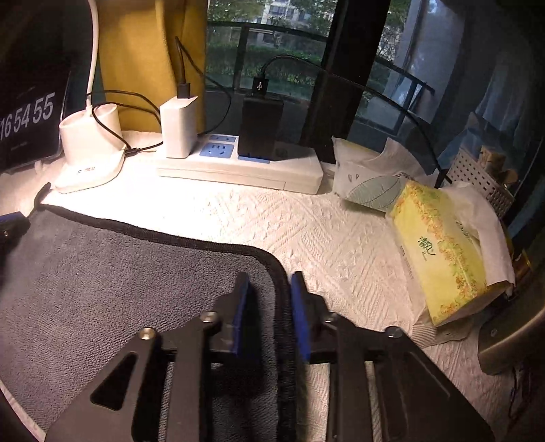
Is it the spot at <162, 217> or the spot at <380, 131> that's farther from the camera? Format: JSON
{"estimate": "spot at <380, 131>"}
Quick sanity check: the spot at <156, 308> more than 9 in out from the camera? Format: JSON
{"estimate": false}
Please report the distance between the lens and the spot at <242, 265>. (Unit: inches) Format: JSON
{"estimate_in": 5.5}
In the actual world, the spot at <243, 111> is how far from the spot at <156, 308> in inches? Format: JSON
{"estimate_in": 7.0}
